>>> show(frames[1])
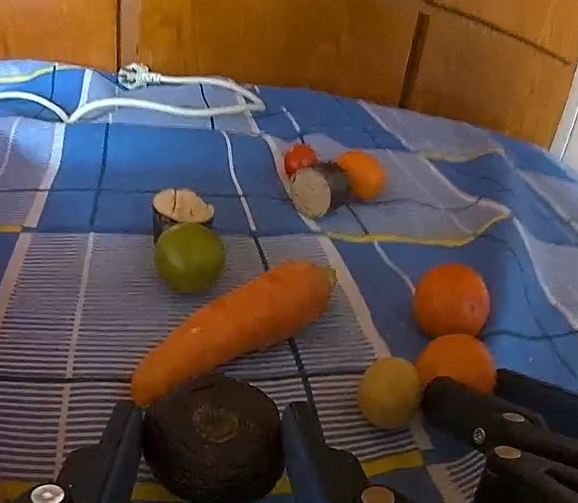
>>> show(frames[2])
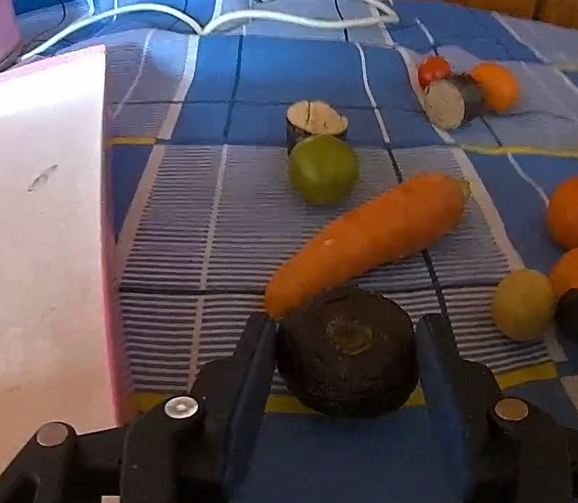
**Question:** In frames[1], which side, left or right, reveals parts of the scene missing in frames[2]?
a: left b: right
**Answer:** b: right

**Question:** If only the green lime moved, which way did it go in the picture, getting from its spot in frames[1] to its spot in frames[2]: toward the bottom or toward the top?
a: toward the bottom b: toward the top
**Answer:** b: toward the top

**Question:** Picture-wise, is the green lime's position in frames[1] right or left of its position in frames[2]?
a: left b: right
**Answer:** a: left

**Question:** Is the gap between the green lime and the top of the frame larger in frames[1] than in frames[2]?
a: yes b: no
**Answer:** a: yes

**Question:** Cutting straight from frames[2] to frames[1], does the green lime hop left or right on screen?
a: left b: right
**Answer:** a: left

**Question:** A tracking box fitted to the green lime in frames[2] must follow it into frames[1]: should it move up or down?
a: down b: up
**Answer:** a: down

